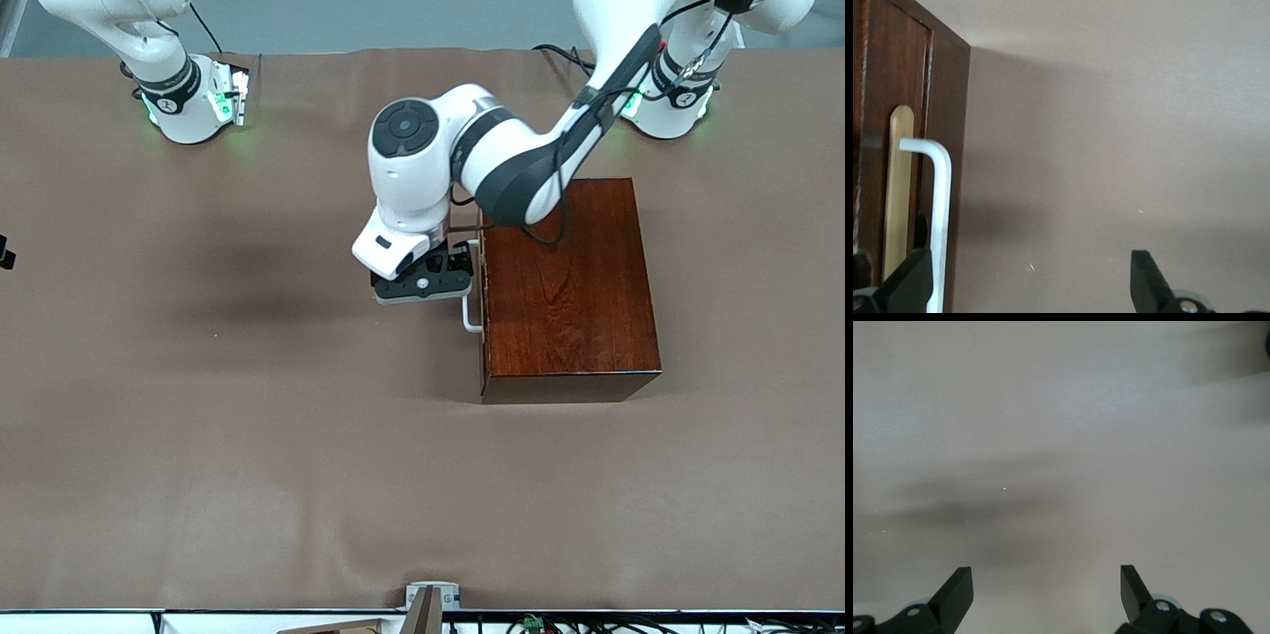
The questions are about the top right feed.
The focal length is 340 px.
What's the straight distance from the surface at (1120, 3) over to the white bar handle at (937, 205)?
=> 0.276m
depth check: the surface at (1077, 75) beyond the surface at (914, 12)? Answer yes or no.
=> yes
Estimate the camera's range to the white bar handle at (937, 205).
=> 0.214m
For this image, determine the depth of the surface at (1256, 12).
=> 0.350m
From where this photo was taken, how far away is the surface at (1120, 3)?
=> 0.351m
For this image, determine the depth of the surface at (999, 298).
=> 0.389m
